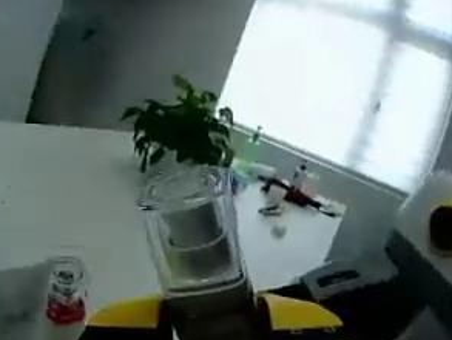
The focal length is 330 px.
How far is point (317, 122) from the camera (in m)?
2.379
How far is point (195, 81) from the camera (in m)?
2.772
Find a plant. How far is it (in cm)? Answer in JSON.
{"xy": [188, 129], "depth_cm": 105.7}
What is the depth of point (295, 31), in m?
2.453
